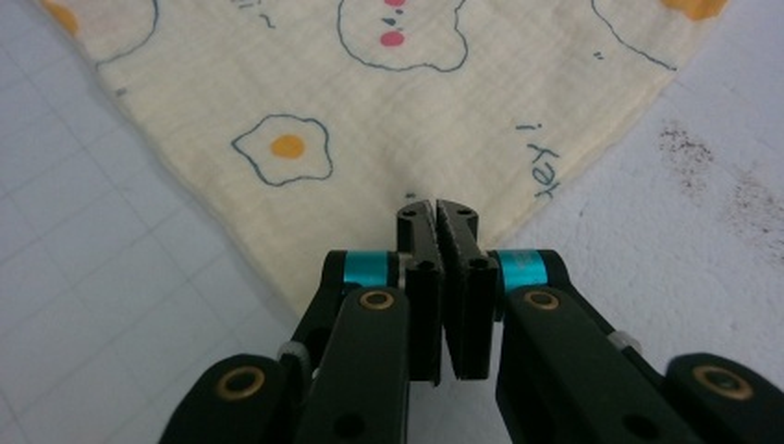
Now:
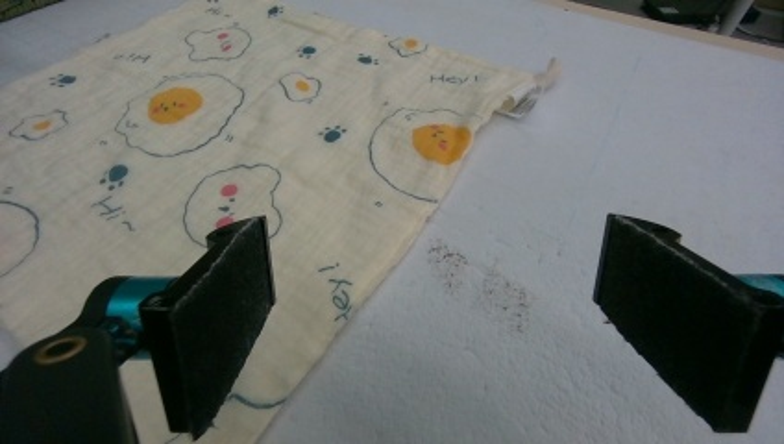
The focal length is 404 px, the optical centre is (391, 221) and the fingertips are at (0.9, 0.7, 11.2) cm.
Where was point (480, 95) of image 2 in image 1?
out of view
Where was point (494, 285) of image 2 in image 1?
[751, 198]
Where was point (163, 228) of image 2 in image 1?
[312, 32]
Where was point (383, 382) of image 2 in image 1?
[598, 288]
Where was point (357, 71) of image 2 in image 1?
out of view
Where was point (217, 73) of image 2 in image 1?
out of view
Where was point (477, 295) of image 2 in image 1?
[727, 205]
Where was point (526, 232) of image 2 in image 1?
out of view
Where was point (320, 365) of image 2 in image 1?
[512, 245]
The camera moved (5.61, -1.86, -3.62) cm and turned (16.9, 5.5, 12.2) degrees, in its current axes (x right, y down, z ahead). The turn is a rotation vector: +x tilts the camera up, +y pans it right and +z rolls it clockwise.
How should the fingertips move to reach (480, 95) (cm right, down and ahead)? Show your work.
In image 1: out of view, so can't triangulate
Estimated depth ~ 26.2 cm
Right of the camera = (x - centre x) * depth / focal length = (480 - 391) * 26.2 / 404 = 5.8 cm
Down from the camera = (y - centre y) * depth / focal length = (95 - 221) * 26.2 / 404 = -8.2 cm
From the fingertips = (right, down, depth) - fingertips = (5.8, -8.2, 26.2) - (0.9, 0.7, 11.2) = (4.9, -8.9, 15.0) cm
Is that point where the fingertips would close? no
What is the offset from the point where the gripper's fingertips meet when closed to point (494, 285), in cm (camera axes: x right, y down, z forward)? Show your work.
In image 1: (751, 198)
Lens distortion: small
With the camera's turn undone = (751, 198) rotated by (-16.9, -5.5, -12.2) degrees = (687, 248)
Shift in x = 687 - 494 = 193 px
Pixels from centre = 687 - 391 = 296 px
Depth = (focal length * move right - pixels from centre * move ahead) / shift = (404 * 5.61 - 296 * (-3.62)) / 193 = (2266.44 - (-1071.52)) / 193 = 3337.96 / 193 = 17.3 cm
Right of the camera = (x - centre x) * depth / focal length = (494 - 391) * 17.3 / 404 = 4.4 cm
Down from the camera = (y - centre y) * depth / focal length = (285 - 221) * 17.3 / 404 = 2.7 cm
From the fingertips = (right, down, depth) - fingertips = (4.4, 2.7, 17.3) - (0.9, 0.7, 11.2) = (3.5, 2.0, 6.1) cm
Is that point where the fingertips would close? no
